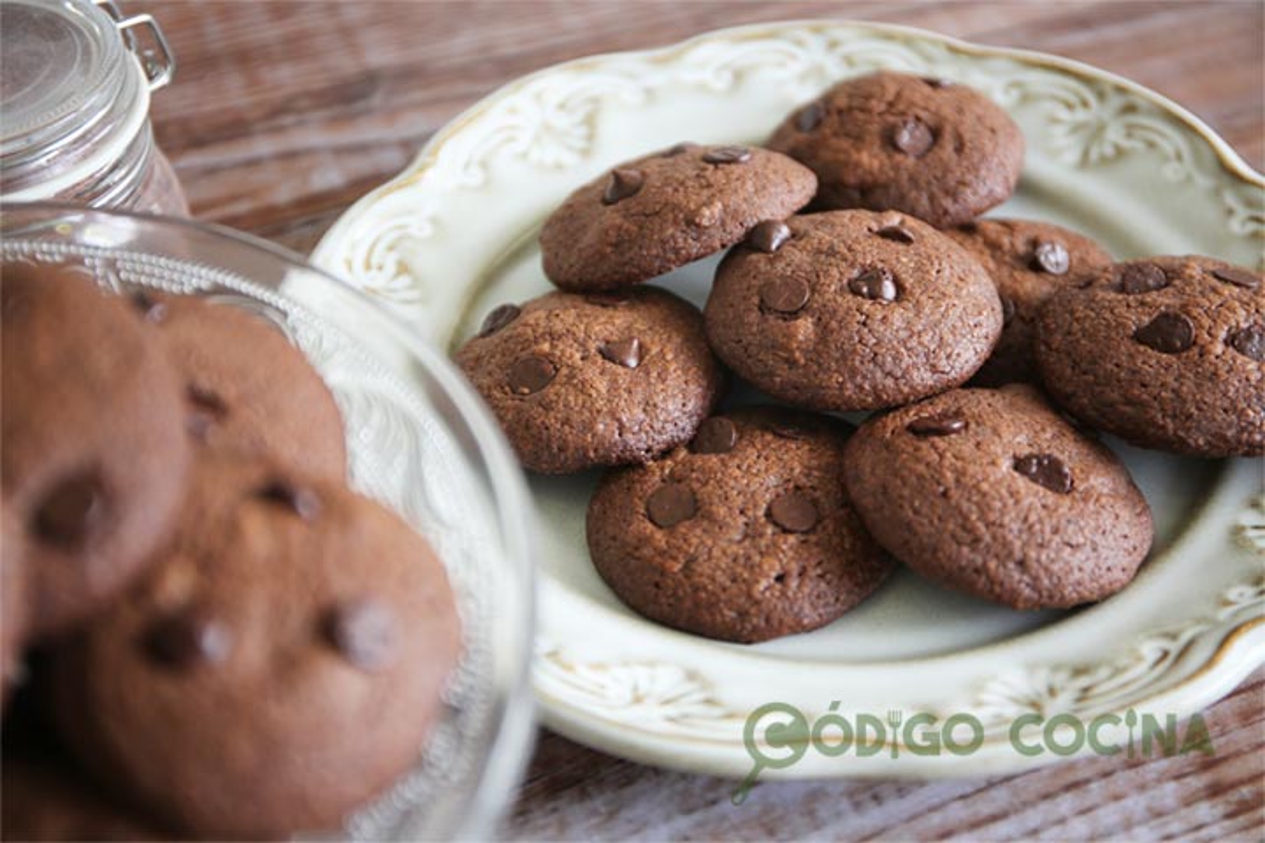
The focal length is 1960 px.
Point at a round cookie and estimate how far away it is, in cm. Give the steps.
Position in the image: (998, 497)
Endpoints: (847, 445), (1146, 550)
Size in pixels = sqrt((1146 - 847)^2 + (550 - 445)^2) = 317 px
Real size ≈ 5.3 cm
Distance from the camera = focal length * real size / size in pixels = 1960 * 5.3 / 317 = 32.8 cm
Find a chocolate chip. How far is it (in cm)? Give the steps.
Position in the image: (187, 640)
Endpoints: (143, 641), (231, 640)
Size in pixels = sqrt((231 - 143)^2 + (641 - 640)^2) = 88 px
Real size ≈ 1.1 cm
Distance from the camera = focal length * real size / size in pixels = 1960 * 1.1 / 88 = 24.5 cm
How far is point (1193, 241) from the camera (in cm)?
39.2
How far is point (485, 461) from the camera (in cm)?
27.8
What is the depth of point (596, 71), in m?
0.436
